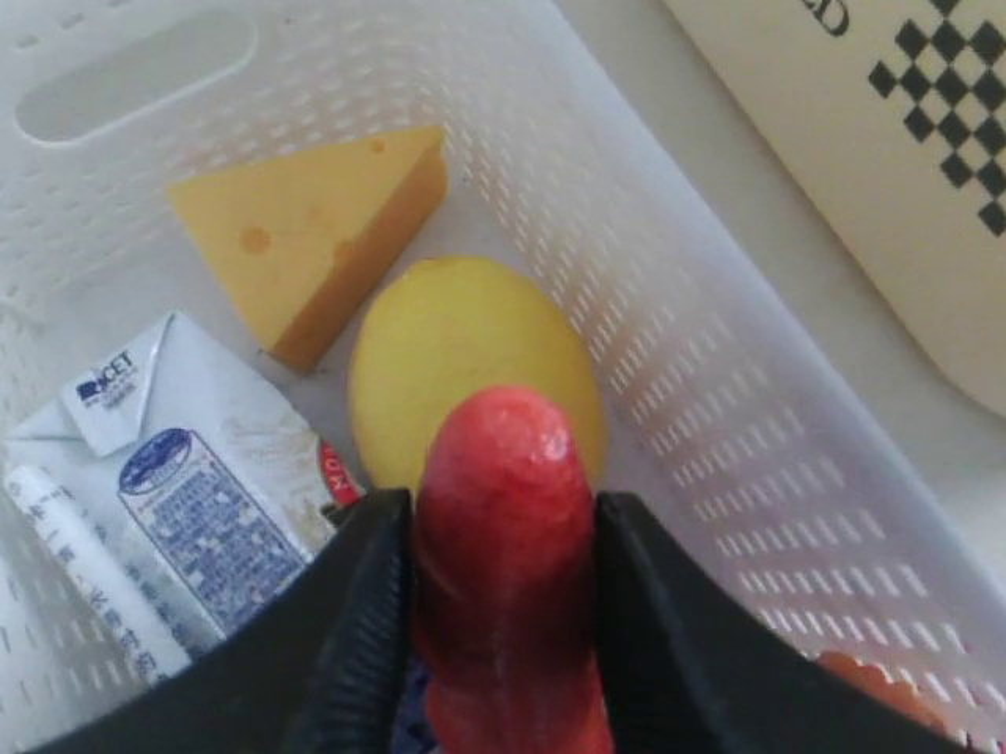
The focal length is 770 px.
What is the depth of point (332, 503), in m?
0.15
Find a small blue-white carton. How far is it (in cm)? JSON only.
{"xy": [173, 486], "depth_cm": 14.9}
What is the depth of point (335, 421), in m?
0.20
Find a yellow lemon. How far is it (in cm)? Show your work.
Pixel: (472, 369)
Edges: (349, 378), (591, 366)
Size in the image = √((591 − 349)² + (378 − 366)²) = 242 px
True size ≈ 5.1 cm
Depth = focal length × true size ÷ size in the image = 770 × 5.1 ÷ 242 = 16.2 cm
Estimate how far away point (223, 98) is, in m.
0.19
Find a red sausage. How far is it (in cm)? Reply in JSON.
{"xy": [506, 549], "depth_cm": 9.5}
